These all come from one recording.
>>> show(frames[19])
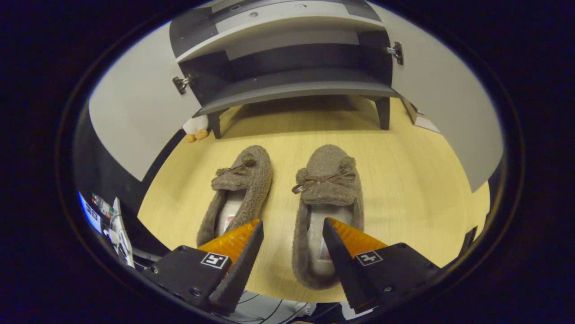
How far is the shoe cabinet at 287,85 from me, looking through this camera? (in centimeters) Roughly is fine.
27
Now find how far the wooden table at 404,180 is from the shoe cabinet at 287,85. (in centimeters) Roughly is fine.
34
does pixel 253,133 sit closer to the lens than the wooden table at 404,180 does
No
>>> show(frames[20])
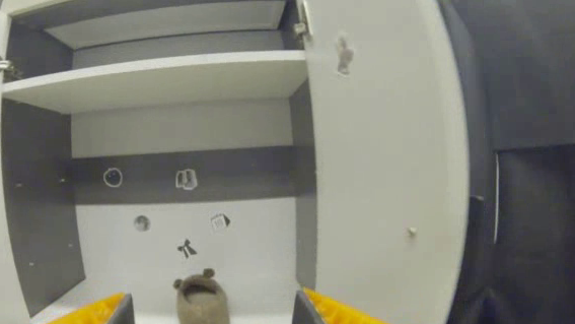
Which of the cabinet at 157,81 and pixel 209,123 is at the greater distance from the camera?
pixel 209,123
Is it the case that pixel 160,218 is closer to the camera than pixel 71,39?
No
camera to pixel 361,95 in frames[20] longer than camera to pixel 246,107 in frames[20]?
No
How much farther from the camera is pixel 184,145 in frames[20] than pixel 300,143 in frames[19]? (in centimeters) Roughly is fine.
32
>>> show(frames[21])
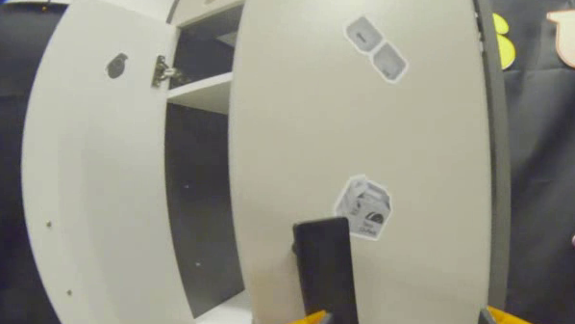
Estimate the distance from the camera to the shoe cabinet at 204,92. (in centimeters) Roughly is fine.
48
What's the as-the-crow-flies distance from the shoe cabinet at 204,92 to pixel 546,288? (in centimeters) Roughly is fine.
104
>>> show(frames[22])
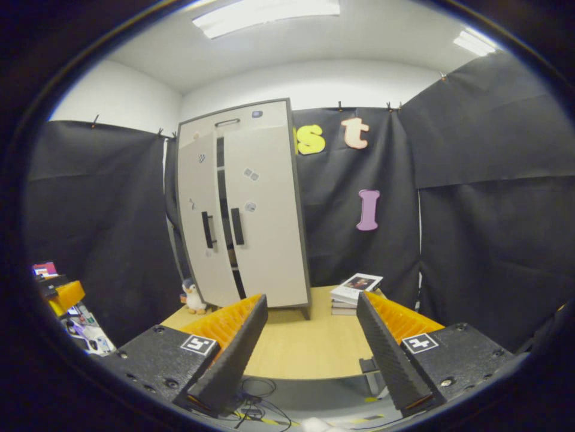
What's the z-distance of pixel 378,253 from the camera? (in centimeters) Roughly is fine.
119
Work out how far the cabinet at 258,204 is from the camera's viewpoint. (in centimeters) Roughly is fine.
69
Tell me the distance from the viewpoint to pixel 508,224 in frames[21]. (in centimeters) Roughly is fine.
26
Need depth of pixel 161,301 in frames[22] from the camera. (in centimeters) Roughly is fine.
109
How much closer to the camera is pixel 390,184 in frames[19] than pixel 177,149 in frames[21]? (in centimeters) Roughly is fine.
31
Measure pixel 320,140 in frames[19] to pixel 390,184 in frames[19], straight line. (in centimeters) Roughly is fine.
19
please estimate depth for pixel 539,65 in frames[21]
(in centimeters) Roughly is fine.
64
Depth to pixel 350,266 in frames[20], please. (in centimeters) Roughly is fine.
31
